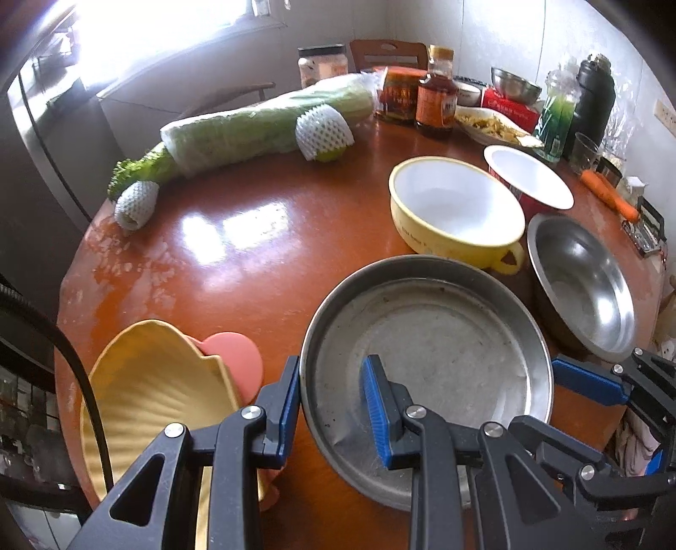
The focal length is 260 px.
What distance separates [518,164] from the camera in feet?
0.711

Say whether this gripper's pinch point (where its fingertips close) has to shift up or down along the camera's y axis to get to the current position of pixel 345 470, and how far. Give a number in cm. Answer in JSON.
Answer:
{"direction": "down", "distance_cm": 3.9}

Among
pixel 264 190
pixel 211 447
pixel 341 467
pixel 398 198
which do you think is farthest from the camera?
pixel 264 190

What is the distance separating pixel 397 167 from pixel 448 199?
0.060 m

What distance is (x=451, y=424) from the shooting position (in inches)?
2.82

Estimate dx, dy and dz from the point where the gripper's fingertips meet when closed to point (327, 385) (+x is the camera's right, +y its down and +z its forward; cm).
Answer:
(-0.4, 0.8, -1.2)

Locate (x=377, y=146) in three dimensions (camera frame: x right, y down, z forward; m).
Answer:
(0.055, -0.200, 0.304)

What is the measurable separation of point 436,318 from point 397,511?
11.7 centimetres

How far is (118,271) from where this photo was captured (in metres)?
0.217

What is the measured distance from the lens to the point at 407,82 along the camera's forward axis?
284 mm

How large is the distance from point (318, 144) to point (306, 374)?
0.241m

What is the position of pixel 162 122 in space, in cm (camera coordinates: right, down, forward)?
(-79.9, -79.4, 78.9)

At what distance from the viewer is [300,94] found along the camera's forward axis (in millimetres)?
271

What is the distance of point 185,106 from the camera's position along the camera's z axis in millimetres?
794

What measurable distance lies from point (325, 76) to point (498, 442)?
1.810 feet

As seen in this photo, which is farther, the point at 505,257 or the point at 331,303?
the point at 505,257

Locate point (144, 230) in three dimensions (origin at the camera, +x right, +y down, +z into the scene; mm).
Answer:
(-237, -81, 250)

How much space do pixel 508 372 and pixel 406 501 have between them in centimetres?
8.9

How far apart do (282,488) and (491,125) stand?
0.537 metres

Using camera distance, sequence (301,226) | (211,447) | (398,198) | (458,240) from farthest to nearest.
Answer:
(301,226), (398,198), (458,240), (211,447)

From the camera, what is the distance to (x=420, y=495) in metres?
0.047

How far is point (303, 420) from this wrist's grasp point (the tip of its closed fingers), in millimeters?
45

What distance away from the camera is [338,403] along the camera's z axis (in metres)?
0.115

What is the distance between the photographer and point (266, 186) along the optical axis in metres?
0.265

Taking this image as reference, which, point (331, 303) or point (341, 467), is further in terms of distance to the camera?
point (331, 303)

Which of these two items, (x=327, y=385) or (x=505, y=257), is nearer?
(x=327, y=385)

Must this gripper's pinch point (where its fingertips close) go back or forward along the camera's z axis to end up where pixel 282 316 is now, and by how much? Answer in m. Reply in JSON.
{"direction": "forward", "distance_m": 0.048}
